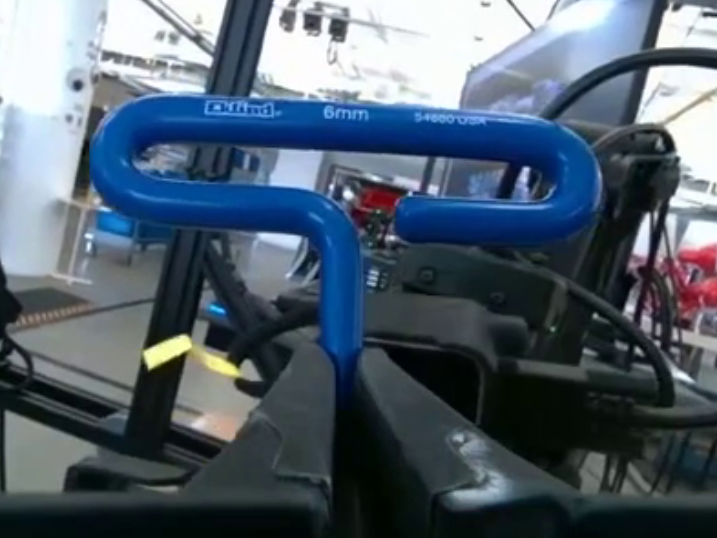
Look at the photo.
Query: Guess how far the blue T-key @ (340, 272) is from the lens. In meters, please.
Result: 0.102
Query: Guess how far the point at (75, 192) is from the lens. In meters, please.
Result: 3.895
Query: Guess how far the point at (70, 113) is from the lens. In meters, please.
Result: 3.779
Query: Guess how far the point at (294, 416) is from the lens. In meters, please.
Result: 0.075
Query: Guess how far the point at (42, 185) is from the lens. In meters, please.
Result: 3.751
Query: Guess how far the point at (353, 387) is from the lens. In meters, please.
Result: 0.095
